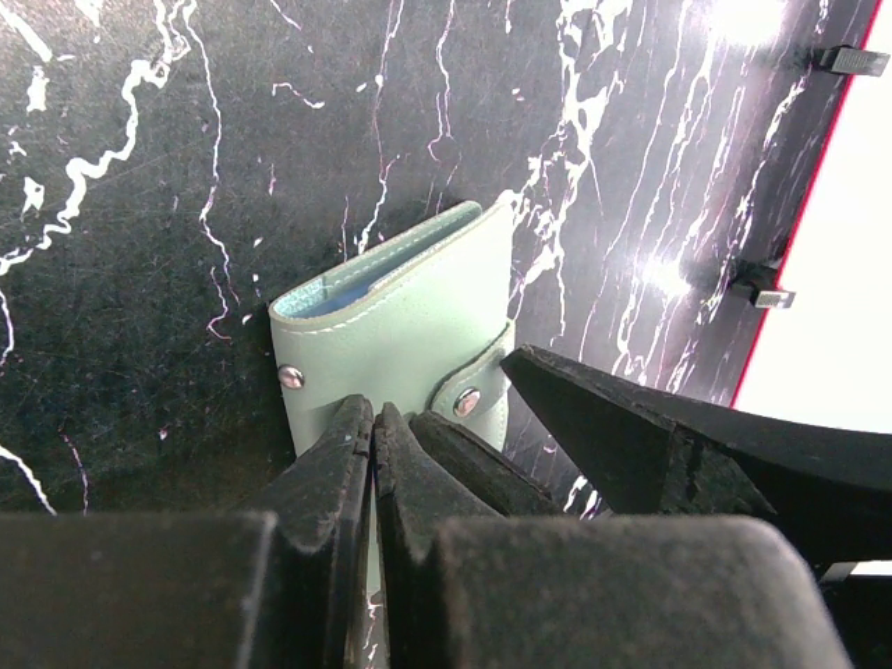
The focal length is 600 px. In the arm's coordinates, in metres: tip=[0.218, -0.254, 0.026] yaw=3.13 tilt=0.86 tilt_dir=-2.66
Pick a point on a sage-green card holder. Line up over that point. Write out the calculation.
Sage-green card holder: at (392, 331)
Going straight down, the gripper lands at: (332, 390)
Gap right in the picture ≈ 0.010 m
Gap up in the picture ≈ 0.018 m
Picture right, in the arm's axes = (cos(yaw), sin(yaw)) = (cos(3.13), sin(3.13)) = (-1.000, 0.012)
Picture up, in the arm's axes = (-sin(yaw), cos(yaw)) = (-0.012, -1.000)
Move = gap right · picture right + gap up · picture up = 0.010 · (-1.000, 0.012) + 0.018 · (-0.012, -1.000) = (-0.010, -0.018) m
Goal = tip + move = (0.218, -0.254) + (-0.010, -0.018) = (0.208, -0.272) m
Distance to move = √((-0.010)² + (-0.018)²) = 0.021 m
Lined up already (within 0.02 m)? 0.021 ≥ 0.02, so no
